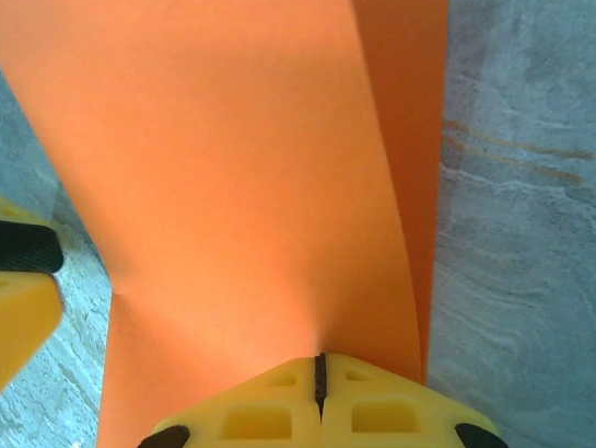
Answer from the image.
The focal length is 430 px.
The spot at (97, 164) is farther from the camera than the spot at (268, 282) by 0.03 meters.
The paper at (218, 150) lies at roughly 0.09 meters from the camera.
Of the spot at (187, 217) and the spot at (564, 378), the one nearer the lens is the spot at (564, 378).
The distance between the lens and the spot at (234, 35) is 0.08 meters.
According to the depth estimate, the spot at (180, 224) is 0.11 meters from the camera.
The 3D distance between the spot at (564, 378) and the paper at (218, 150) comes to 0.08 meters.
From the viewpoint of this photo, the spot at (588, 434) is 0.07 meters away.
